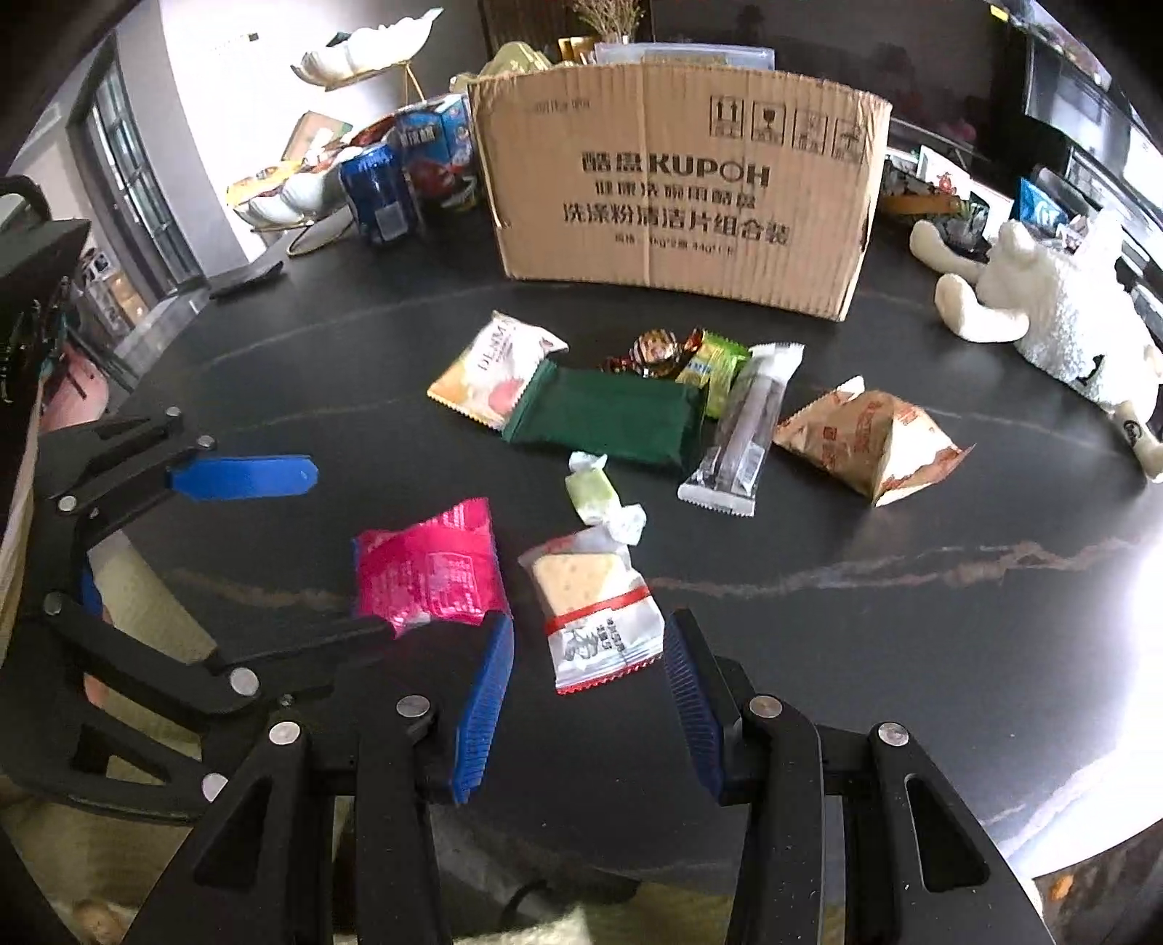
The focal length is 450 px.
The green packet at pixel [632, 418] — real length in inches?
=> 3.5 inches.
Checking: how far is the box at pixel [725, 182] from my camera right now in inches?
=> 7.4 inches.
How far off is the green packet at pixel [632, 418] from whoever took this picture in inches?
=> 7.9 inches.
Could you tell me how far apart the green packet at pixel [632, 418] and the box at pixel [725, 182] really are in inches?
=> 5.7 inches.
